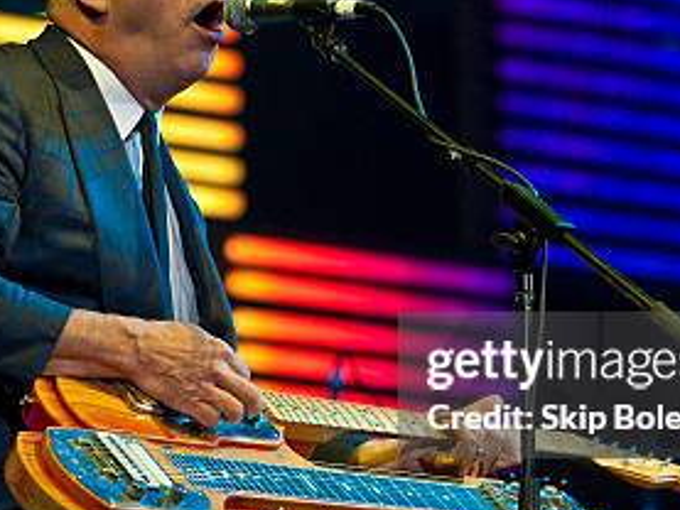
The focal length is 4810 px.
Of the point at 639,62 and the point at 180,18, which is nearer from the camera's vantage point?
the point at 180,18

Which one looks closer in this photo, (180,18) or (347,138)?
(180,18)

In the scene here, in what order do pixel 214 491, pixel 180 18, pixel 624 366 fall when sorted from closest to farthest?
pixel 214 491
pixel 180 18
pixel 624 366

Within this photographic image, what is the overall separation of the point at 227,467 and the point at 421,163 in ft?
25.1

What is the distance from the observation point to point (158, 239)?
7.54 m

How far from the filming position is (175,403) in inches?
265

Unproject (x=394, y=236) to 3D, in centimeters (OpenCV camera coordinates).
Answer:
(16, -5, 1397)

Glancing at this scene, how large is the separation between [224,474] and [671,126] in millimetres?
8567

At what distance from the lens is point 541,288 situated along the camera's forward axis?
6.97m

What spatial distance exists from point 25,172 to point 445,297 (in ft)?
22.4

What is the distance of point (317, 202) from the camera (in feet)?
45.3

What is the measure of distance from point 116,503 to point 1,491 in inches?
35.1

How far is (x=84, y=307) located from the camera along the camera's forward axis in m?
7.16

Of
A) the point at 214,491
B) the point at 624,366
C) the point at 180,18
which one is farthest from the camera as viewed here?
the point at 624,366

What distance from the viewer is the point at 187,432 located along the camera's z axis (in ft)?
22.1

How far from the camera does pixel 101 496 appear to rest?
19.8 feet

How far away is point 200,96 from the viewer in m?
13.3

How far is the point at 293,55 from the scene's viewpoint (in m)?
13.9

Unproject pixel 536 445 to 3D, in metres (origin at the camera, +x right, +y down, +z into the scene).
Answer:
(0.29, 0.28, 7.11)

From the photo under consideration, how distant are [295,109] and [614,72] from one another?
4.79 ft

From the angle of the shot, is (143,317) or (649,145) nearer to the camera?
(143,317)

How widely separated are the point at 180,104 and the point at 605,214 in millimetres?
1834

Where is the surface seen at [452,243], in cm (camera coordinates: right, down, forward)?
(33, -3, 1409)
